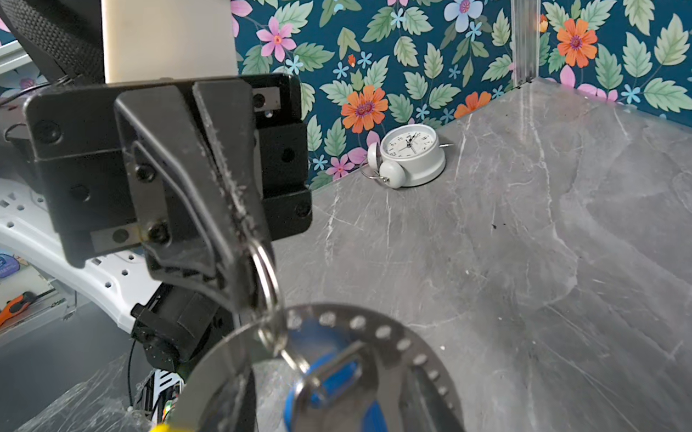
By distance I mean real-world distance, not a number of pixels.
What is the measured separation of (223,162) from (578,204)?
1.815 ft

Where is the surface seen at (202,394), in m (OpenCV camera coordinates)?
(-0.030, 0.034, 0.079)

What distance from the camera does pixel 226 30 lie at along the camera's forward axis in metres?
0.140

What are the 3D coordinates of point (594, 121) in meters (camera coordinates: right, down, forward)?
(0.420, -0.153, 0.640)

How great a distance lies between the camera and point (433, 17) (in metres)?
0.708

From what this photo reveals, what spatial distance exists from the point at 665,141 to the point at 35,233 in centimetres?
81.5

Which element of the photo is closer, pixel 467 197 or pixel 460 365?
pixel 460 365

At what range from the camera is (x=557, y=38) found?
73.5 centimetres

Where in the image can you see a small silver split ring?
(263,274)

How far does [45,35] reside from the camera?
161mm

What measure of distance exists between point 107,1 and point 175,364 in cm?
38.2

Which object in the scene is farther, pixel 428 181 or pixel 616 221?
pixel 428 181

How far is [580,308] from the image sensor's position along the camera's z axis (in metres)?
0.432

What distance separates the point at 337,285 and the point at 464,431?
47.9cm

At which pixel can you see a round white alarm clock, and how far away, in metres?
(410, 153), 0.635 metres

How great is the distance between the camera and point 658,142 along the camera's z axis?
0.570 m

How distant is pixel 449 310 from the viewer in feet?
1.548

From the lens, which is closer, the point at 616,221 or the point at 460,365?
the point at 460,365

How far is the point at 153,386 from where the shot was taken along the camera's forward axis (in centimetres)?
49.4
